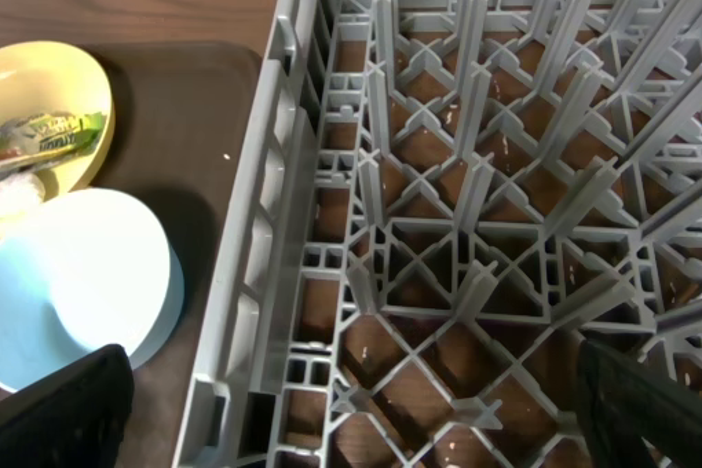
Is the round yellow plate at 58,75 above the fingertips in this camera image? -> yes
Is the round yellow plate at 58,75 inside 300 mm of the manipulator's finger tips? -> no
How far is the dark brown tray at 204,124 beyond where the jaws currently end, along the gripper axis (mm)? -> about 272 mm
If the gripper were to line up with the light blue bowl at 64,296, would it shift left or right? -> left
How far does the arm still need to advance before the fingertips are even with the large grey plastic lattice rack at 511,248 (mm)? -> about 165 mm
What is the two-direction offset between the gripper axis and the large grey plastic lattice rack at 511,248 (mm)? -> right 100 mm; down 57 mm
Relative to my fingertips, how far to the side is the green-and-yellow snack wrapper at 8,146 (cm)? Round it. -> left 25 cm
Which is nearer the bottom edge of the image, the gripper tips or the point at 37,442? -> the point at 37,442
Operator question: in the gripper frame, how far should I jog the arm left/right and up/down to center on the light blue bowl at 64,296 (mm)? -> left 184 mm; down 96 mm
